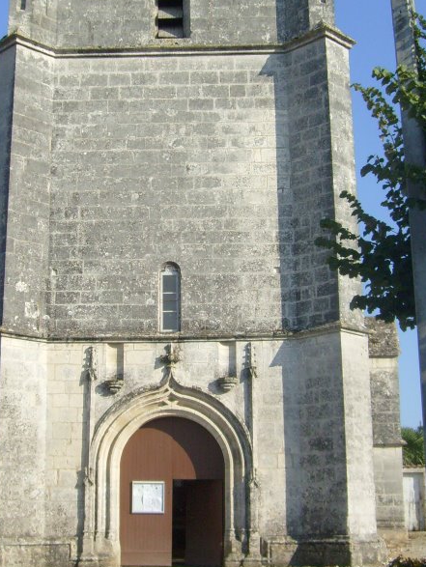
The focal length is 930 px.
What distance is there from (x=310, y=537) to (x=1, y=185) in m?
7.38

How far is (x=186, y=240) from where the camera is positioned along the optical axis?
50.6ft

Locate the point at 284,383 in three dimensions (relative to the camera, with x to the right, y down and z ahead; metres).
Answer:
(1.12, 1.57, 14.74)

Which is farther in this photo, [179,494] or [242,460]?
[179,494]

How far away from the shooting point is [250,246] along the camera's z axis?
50.4 ft

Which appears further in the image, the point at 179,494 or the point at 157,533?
the point at 179,494

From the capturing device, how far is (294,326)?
14942 mm

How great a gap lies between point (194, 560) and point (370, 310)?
8.59 m

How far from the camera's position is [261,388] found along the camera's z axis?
48.4 feet

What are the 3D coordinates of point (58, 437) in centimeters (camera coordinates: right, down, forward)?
(-243, 241, 1467)

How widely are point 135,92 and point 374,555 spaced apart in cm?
851

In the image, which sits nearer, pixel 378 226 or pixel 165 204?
pixel 378 226

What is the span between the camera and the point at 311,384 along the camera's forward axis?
47.7ft

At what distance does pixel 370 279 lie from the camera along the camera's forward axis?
24.6 feet

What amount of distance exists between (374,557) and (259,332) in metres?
3.75

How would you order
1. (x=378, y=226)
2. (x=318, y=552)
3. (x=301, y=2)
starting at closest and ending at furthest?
1. (x=378, y=226)
2. (x=318, y=552)
3. (x=301, y=2)

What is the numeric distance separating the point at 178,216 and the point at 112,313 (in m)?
1.95

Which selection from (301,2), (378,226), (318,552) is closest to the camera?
(378,226)

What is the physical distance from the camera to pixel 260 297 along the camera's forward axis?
595 inches

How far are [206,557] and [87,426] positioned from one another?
9.19ft

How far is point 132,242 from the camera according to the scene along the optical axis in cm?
1541

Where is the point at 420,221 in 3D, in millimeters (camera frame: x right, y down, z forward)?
(1488, -445, 6750)

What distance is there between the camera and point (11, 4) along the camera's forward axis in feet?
52.9
